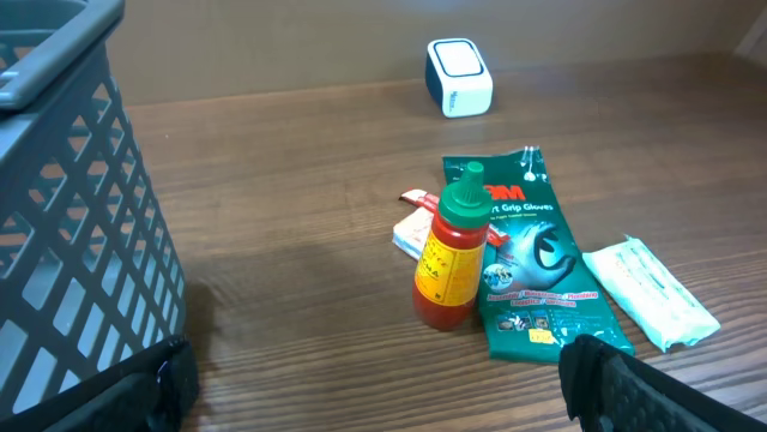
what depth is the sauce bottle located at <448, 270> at Roughly 32.2 cm.
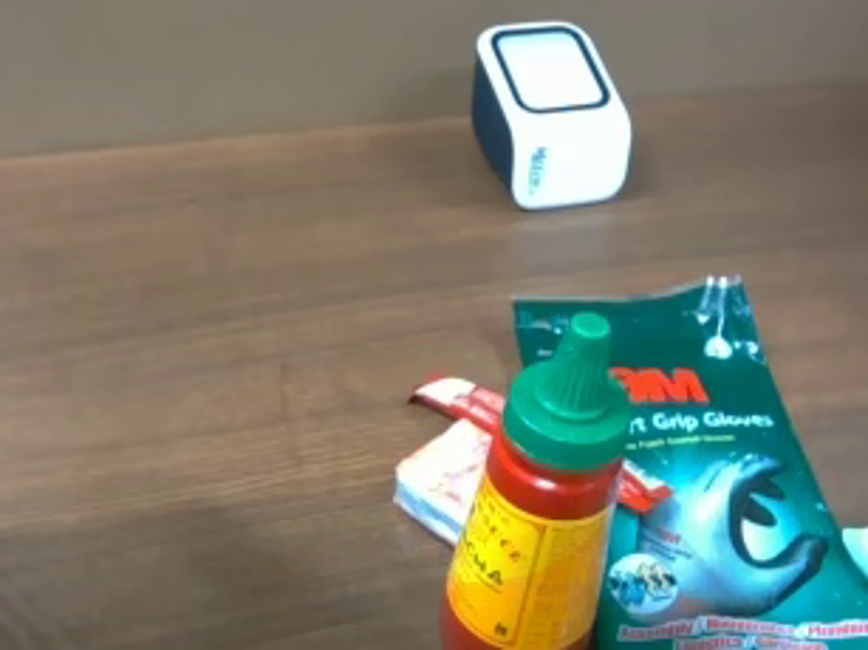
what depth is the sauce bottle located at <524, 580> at Roughly 32.6 cm.
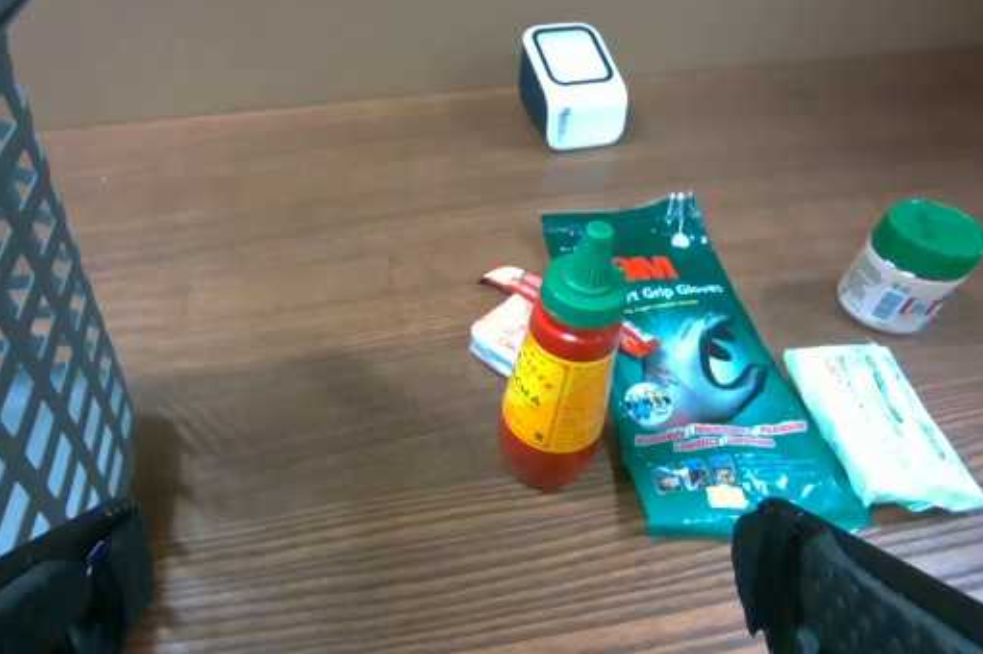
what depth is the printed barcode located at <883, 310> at Roughly 46.7 cm.
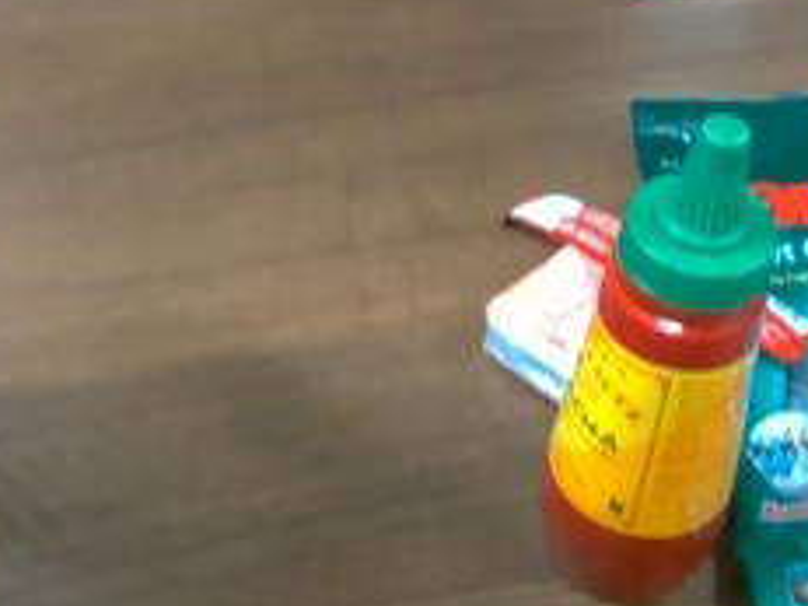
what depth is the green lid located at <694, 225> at Roughly 28.8 cm.
